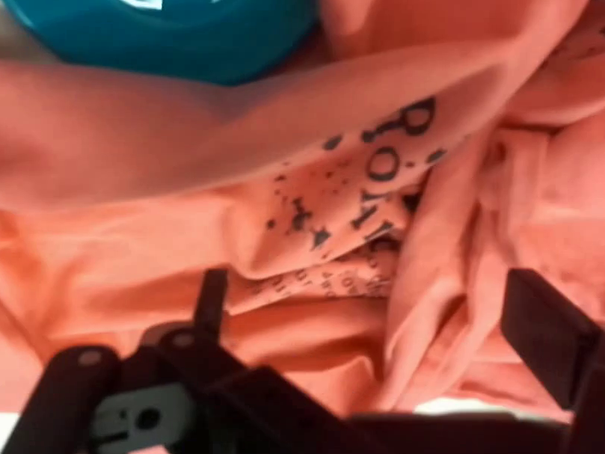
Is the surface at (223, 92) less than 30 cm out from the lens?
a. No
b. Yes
b
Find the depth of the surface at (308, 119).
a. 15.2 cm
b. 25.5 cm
a
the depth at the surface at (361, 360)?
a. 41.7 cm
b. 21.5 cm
b
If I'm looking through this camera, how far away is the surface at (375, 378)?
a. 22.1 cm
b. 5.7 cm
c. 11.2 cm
a
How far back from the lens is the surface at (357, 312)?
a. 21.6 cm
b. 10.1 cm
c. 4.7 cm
a
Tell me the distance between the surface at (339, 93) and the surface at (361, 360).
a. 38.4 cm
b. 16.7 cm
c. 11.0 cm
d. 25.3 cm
c
